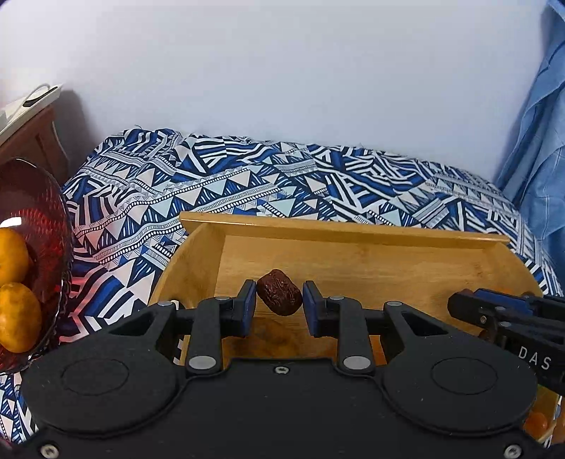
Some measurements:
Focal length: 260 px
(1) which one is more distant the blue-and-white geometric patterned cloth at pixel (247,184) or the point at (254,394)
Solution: The blue-and-white geometric patterned cloth at pixel (247,184), it's more distant.
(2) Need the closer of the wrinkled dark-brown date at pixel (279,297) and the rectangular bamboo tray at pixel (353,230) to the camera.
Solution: The wrinkled dark-brown date, it seems.
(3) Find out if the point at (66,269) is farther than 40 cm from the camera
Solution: No.
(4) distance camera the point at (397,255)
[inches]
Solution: Depth: 9.2 in.
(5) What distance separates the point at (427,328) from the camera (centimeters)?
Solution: It's roughly 7.7 cm from the lens.
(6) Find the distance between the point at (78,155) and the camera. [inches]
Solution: Maybe 17.8 in.
